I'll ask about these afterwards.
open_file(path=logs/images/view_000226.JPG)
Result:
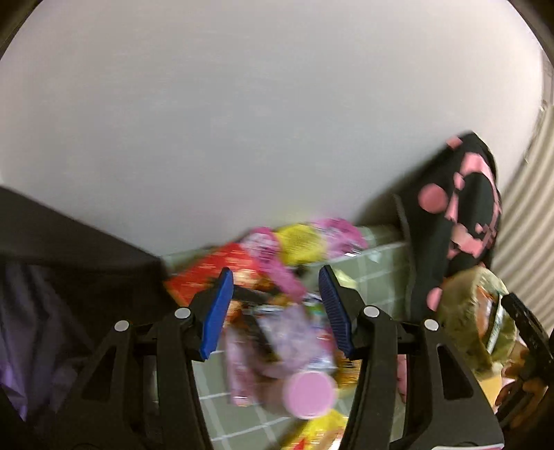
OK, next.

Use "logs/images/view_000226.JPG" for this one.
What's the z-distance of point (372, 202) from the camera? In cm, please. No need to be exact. 30 centimetres
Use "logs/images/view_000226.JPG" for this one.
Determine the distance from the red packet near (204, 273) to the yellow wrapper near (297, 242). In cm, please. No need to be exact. 11 centimetres
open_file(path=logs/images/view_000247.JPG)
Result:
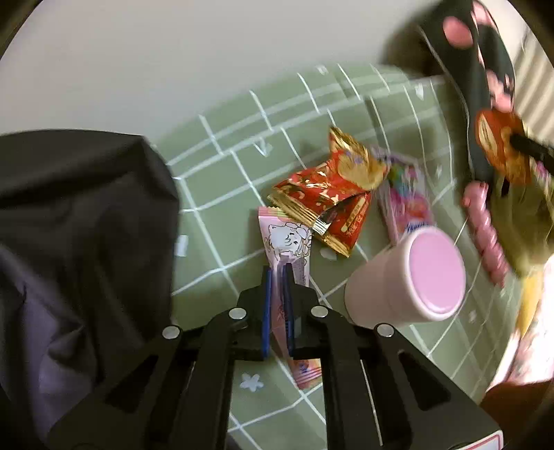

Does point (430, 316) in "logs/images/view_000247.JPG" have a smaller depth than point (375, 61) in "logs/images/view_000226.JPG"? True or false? true
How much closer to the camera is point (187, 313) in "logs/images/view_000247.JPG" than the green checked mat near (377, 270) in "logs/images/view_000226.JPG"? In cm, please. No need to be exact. 15 centimetres
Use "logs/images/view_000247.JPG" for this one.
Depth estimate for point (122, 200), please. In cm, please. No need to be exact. 12 centimetres
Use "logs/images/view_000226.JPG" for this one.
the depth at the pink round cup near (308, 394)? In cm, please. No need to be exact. 13 centimetres
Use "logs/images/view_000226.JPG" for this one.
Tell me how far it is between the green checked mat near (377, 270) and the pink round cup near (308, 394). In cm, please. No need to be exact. 19 centimetres
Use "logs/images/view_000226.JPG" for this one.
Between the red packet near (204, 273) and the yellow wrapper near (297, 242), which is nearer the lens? the red packet
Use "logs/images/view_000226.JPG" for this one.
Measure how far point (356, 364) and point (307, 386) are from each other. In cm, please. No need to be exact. 9 centimetres
